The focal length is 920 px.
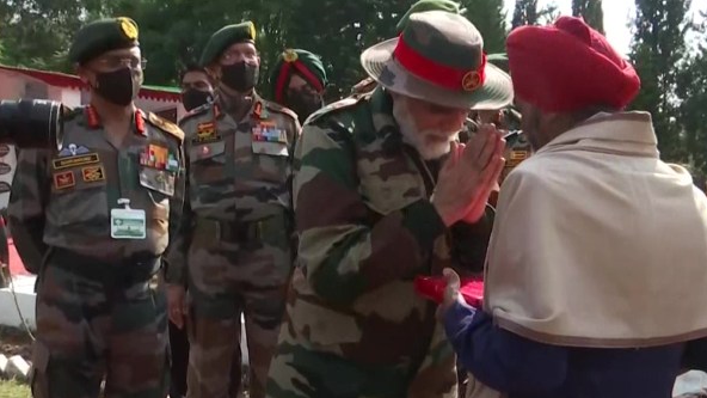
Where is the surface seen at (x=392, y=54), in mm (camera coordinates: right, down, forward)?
(95, -354, 2259)

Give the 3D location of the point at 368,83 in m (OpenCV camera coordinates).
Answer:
(0.04, -0.35, 2.76)

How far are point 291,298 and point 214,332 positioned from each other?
6.52 feet

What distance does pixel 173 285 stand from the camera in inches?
167

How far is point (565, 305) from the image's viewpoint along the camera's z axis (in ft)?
5.47

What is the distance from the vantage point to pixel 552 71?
183 centimetres

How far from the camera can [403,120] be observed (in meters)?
2.18

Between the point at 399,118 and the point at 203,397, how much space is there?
236 cm

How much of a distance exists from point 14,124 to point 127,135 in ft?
5.39

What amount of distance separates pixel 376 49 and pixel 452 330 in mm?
834

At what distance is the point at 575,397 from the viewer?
1794 mm

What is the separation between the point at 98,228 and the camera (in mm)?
3292

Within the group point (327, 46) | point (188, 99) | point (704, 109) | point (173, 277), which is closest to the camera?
point (173, 277)

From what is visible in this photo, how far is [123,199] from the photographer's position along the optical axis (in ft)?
11.0

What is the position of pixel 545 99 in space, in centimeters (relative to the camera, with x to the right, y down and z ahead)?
(39, -20, 187)

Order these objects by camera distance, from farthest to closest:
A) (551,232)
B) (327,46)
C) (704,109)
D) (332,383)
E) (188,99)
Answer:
(704,109) > (327,46) > (188,99) > (332,383) > (551,232)

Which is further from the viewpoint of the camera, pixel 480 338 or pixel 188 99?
pixel 188 99

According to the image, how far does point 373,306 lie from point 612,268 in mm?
626

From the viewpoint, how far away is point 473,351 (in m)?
1.81

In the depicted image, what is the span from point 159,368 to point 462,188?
1.82 m

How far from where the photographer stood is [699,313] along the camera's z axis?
1.82m

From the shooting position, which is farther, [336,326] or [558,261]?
[336,326]

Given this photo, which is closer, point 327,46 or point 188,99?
point 188,99
